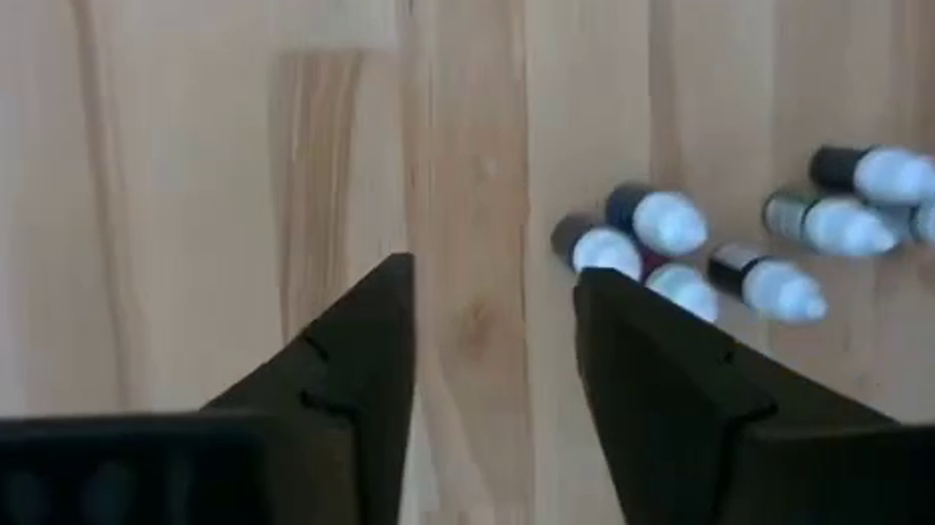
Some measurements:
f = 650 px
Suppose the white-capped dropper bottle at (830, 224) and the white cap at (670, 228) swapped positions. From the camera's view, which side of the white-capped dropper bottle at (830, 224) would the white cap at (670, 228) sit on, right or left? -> Right.
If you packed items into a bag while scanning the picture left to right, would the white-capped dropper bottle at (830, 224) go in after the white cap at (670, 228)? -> Yes.
